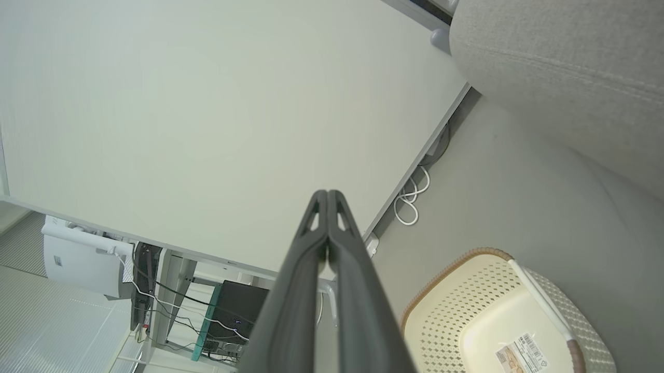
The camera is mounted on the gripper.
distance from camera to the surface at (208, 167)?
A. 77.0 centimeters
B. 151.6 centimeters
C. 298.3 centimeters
A. 77.0 centimeters
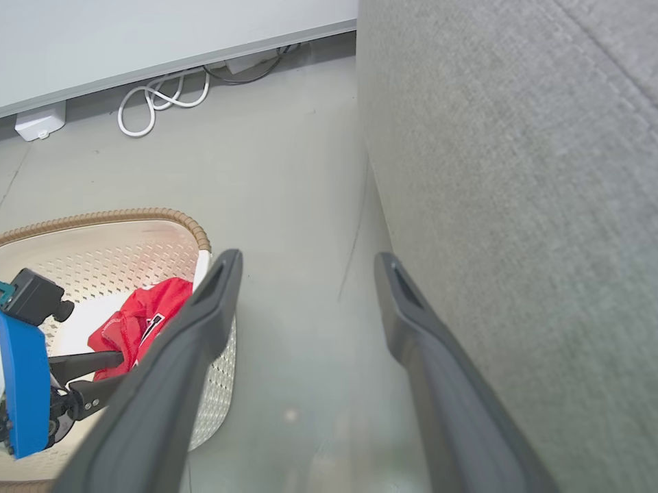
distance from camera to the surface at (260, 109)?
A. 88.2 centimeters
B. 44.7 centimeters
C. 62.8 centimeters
C. 62.8 centimeters
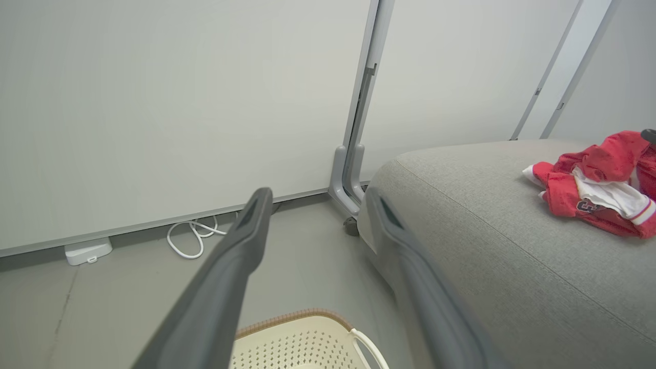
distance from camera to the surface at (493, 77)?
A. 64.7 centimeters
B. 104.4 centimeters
B. 104.4 centimeters
